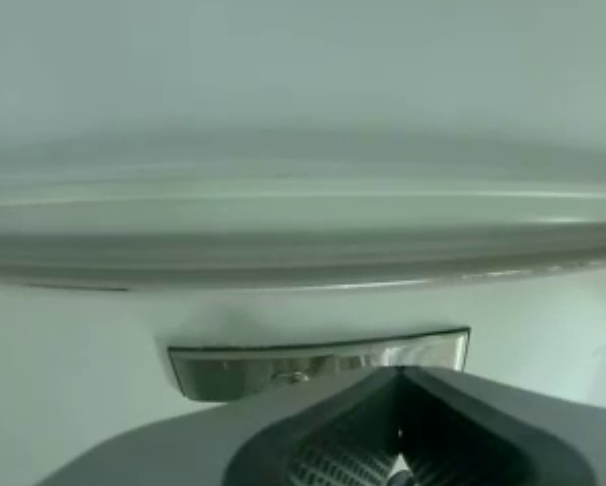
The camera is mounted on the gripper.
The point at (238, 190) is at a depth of 34.2 centimeters.
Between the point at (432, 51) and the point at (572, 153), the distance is 26.0 centimeters.
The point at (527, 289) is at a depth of 32.7 centimeters.
